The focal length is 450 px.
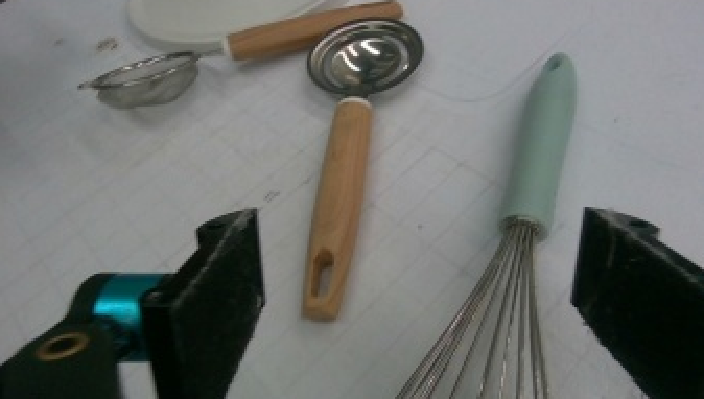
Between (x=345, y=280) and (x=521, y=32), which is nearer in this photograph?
(x=345, y=280)

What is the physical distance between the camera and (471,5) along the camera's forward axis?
0.31 m

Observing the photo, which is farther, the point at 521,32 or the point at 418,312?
the point at 521,32

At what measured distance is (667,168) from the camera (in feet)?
0.67

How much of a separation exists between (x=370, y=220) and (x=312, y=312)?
5.6 centimetres

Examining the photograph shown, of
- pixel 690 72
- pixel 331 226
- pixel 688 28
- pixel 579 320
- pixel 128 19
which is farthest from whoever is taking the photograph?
pixel 128 19

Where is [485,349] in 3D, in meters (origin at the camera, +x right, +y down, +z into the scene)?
(0.053, 0.060, 0.174)

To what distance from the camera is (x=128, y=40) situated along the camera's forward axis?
376 millimetres

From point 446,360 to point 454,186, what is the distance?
87 millimetres

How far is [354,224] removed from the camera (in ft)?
0.69

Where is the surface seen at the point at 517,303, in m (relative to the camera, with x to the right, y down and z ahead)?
(0.068, 0.043, 0.181)

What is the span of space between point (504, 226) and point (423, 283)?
1.68 inches

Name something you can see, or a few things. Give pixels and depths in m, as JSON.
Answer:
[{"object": "mint-green handle", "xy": [540, 145], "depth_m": 0.202}]

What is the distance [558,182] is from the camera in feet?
0.70

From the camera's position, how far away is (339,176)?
0.22m

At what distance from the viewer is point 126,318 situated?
0.244 feet

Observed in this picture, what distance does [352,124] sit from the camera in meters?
0.24

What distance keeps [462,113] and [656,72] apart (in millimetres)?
107
